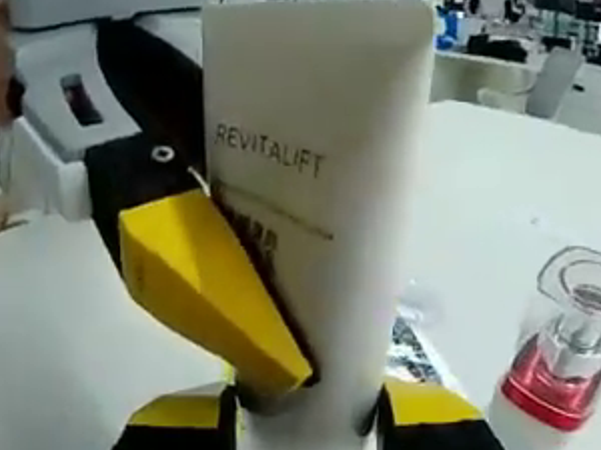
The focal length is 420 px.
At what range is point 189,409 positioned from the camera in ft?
0.302

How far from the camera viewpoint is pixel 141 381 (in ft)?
0.961

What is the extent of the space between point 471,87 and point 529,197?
8.251 ft

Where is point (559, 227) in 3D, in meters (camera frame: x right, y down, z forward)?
(0.328, 0.007, 0.466)

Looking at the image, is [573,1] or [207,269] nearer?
[207,269]

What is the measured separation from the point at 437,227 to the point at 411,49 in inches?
18.02

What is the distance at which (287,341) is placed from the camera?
0.081 meters

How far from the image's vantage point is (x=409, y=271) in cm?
41.2

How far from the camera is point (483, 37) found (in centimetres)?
243.1

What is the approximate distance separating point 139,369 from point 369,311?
0.930 ft

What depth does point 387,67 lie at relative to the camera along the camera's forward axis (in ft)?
0.188

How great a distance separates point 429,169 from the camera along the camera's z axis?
2.143ft

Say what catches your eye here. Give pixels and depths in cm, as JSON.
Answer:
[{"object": "foil packet", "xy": [409, 335], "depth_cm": 32.6}, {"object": "small bottle", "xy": [569, 335], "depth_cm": 11.2}, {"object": "white tube", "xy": [323, 199], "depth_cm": 7.1}]

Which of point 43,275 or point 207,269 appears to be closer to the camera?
point 207,269

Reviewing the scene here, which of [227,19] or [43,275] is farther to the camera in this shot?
[43,275]

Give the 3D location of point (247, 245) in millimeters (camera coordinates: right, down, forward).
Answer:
(-11, 4, 87)

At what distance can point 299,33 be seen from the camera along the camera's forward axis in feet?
0.206

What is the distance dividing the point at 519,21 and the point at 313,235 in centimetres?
615.2
